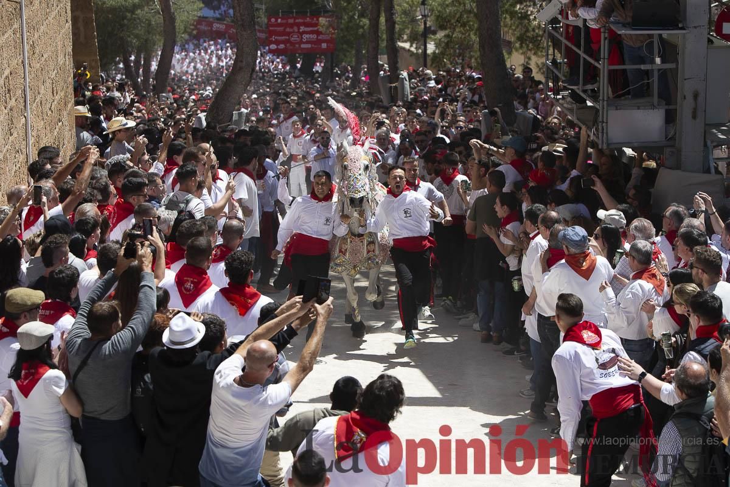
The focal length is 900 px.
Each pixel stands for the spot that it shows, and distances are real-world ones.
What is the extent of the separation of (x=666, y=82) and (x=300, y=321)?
702 cm

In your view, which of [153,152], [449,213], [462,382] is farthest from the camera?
[153,152]

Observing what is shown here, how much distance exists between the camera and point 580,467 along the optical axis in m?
6.01

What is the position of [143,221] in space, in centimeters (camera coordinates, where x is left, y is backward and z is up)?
(188, -764, 19)

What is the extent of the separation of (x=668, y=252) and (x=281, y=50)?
4436 cm

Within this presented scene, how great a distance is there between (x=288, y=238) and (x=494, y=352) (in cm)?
258

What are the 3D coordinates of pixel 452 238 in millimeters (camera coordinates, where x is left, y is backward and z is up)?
(-1102, -11336, 58)

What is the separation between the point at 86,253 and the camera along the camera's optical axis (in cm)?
721

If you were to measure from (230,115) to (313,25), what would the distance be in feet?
111

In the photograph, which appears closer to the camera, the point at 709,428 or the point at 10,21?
the point at 709,428

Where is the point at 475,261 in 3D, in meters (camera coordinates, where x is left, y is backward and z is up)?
(-1.23, -10.02, -0.20)

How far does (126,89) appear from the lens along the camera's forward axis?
95.0 feet

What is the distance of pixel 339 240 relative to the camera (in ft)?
32.5

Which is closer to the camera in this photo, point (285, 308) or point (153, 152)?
point (285, 308)

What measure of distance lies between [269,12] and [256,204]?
51.4 metres

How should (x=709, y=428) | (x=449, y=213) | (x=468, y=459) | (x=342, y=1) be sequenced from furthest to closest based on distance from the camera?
1. (x=342, y=1)
2. (x=449, y=213)
3. (x=468, y=459)
4. (x=709, y=428)

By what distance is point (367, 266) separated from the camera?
33.0ft

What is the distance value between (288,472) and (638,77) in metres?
7.54

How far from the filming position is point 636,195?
935 cm

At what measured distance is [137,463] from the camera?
520 centimetres

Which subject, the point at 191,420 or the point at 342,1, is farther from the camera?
the point at 342,1

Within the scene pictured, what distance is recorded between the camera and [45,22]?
13.1 meters

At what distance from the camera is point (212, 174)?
10.1 metres
